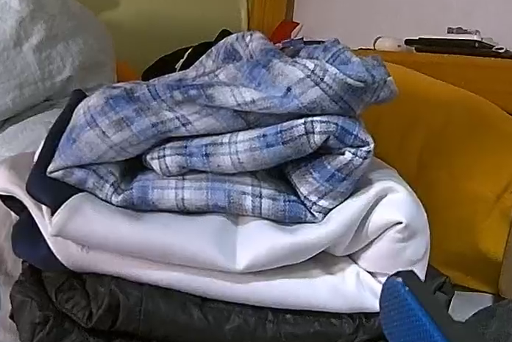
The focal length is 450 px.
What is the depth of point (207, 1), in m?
1.062
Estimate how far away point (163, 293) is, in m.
0.239
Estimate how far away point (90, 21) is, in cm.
66.2
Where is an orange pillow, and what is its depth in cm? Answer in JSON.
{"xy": [453, 147], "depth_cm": 36.4}
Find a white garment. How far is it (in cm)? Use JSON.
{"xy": [326, 267], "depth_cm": 24.0}
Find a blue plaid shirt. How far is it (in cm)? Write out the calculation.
Location: (257, 130)
Opposite edges: (75, 110), (369, 136)
Apparent span = sqrt((369 - 75)**2 + (136 - 110)**2) = 295 px
Physical span ~ 16.8 cm
Distance from the camera = focal length * physical span / apparent span = 450 * 16.8 / 295 = 25.6 cm
